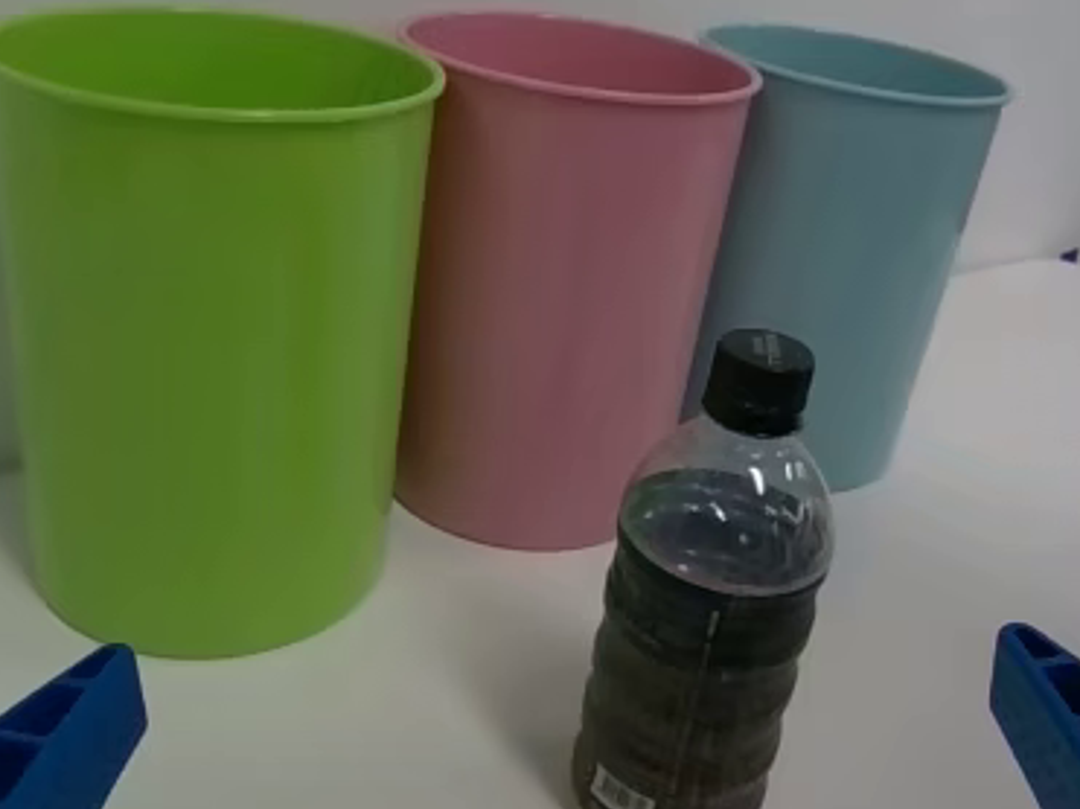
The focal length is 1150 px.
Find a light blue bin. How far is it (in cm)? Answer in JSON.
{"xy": [857, 237], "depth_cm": 56.2}
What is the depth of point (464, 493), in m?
0.540
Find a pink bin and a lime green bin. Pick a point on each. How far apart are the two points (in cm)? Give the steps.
Pink bin: at (572, 266), depth ~ 48.1 cm
Lime green bin: at (202, 315), depth ~ 38.4 cm
Offset in the image plane ~ 12.6 cm
Depth offset = 48.1 - 38.4 = 9.7 cm
Straight-line distance = sqrt(offset in the image plane**2 + depth offset**2) = sqrt(12.6**2 + 9.7**2) = 15.9 cm
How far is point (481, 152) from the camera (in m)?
0.464
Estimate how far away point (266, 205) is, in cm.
37.2
